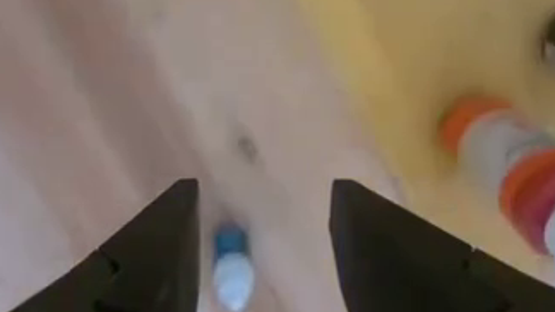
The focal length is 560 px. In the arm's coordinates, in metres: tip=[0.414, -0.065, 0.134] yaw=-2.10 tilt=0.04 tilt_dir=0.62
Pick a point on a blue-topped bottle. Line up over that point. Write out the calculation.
Blue-topped bottle: pixel (232, 270)
Spot straight below the gripper: (248, 37)
Error right in the image ≈ -0.005 m
Error up in the image ≈ -0.100 m
Image right, in the arm's axes = (cos(yaw), sin(yaw)) = (cos(-2.10), sin(-2.10)) = (-0.505, -0.863)
Image up, in the arm's axes = (-sin(yaw), cos(yaw)) = (0.863, -0.505)
Move = error right × image right + error up × image up = -0.005 × (-0.505, -0.863) + (-0.100) × (0.863, -0.505) = (-0.084, 0.055) m
Goal = tip + move = (0.414, -0.065) + (-0.084, 0.055) = (0.330, -0.010) m
Distance to move = √((-0.084)² + 0.055²) = 0.100 m
Lined up before the move (within 0.02 m)? 0.100 ≥ 0.02, so no
